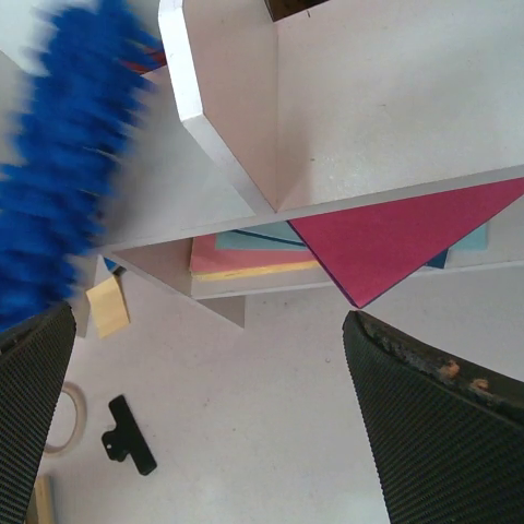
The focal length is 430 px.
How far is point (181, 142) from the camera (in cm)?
29.5
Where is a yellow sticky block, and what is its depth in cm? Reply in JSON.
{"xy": [108, 308], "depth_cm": 60.1}
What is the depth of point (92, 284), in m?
0.635
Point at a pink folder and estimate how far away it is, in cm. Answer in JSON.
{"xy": [370, 246], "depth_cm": 32.5}
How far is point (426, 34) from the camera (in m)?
0.234
